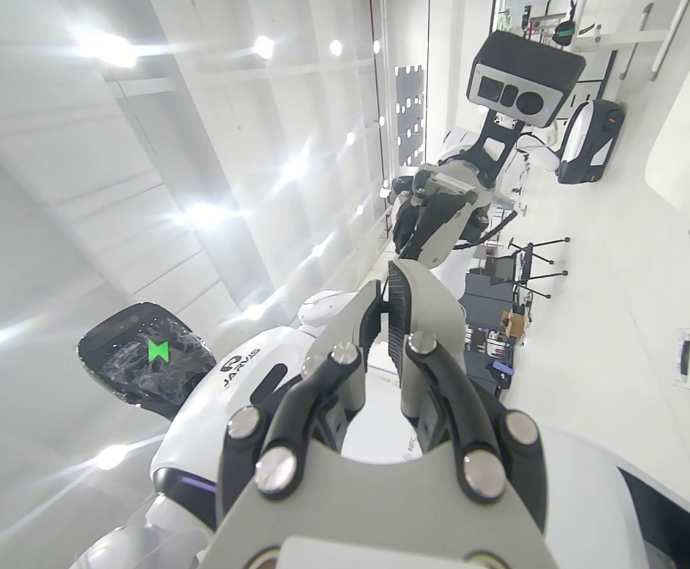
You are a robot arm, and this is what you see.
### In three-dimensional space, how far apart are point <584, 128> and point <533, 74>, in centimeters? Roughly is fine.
314 centimeters

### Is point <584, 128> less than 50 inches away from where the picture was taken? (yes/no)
no

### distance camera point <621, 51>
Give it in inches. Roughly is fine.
94 inches

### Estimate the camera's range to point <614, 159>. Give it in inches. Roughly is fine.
86 inches

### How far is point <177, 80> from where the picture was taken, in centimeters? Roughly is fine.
327 centimeters

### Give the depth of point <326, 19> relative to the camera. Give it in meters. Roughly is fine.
4.97 meters

